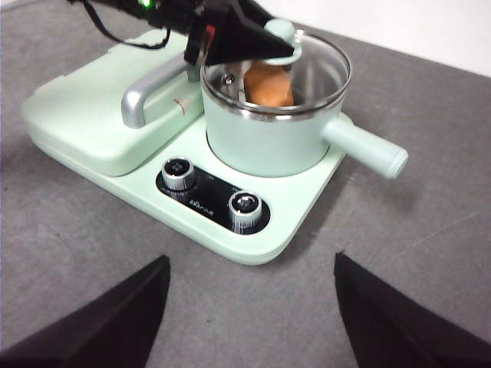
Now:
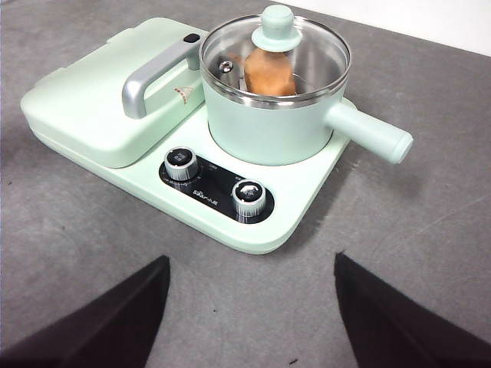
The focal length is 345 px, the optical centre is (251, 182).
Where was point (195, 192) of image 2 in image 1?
[191, 201]
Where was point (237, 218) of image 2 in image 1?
[233, 228]
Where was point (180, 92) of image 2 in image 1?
[179, 103]
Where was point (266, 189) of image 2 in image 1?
[262, 201]
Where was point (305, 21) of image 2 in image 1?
[306, 34]
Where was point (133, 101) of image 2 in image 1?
[132, 111]
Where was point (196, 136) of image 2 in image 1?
[194, 147]
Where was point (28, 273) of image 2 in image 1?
[20, 279]
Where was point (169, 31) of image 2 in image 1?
[170, 43]
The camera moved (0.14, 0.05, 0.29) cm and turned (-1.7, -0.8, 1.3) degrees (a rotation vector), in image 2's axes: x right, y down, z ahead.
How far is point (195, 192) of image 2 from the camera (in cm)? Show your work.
Same point in image 1: (191, 201)
Lens distortion: small
Without the rotation = (191, 201) rotated by (1.7, 0.8, -1.3) degrees = (196, 192)
Shift in x = 196 - 195 = 1 px, too small to triangulate
Depth by eye ~ 35.5 cm
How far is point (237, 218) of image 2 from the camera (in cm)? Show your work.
Same point in image 1: (233, 228)
Lens distortion: small
Without the rotation = (233, 228) rotated by (1.7, 0.8, -1.3) degrees = (239, 218)
Shift in x = 239 - 237 = 2 px, too small to triangulate
Depth by eye ~ 33.6 cm
